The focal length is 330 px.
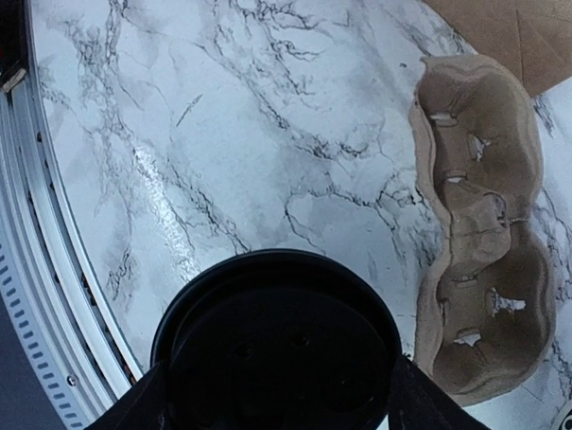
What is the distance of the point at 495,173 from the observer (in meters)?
0.197

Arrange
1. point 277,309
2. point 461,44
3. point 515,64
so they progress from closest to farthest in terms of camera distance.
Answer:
point 277,309 < point 515,64 < point 461,44

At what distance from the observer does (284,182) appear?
0.214m

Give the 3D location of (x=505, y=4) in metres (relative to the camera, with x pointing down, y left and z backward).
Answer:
(-0.142, -0.150, -0.155)

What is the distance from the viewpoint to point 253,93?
0.217 meters

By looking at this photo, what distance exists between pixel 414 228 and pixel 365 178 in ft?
0.158

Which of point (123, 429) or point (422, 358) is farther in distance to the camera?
point (422, 358)

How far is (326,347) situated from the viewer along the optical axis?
9.0 cm

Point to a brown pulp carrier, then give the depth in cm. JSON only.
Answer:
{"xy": [480, 265], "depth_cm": 17.7}

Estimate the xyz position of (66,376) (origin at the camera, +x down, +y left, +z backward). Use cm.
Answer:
(14.4, 19.4, -22.0)

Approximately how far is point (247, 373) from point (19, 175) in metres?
0.281

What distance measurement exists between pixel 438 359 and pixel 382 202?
115mm

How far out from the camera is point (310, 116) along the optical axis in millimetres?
215

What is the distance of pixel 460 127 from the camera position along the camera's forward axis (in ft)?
0.680

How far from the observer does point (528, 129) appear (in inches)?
6.54

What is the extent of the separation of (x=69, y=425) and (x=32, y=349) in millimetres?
82

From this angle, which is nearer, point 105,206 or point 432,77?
point 432,77

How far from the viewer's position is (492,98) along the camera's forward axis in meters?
0.183
